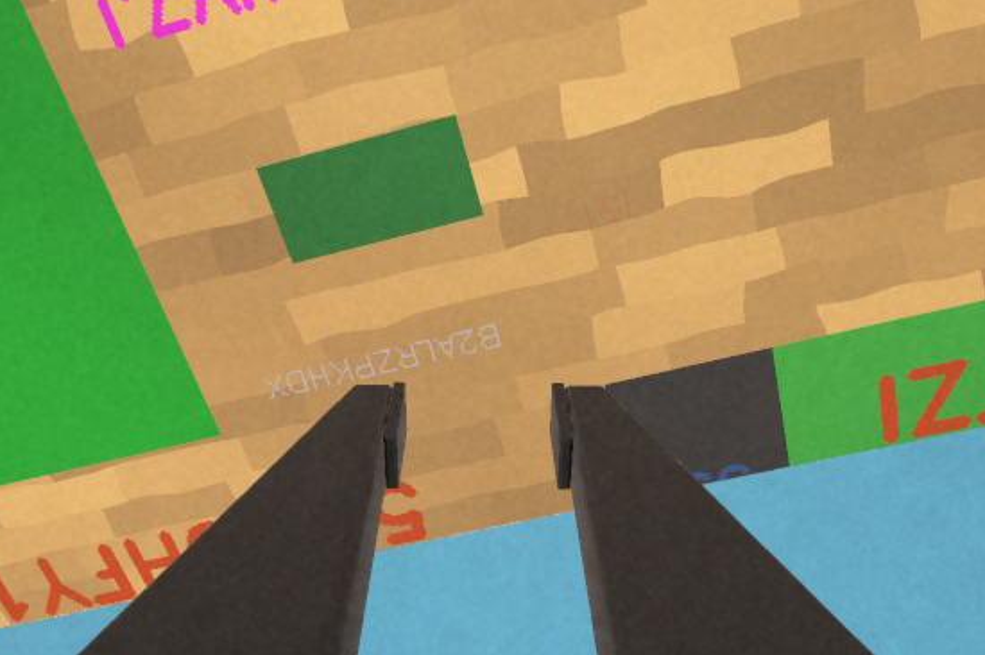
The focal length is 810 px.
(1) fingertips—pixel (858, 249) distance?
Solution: 0.151 metres
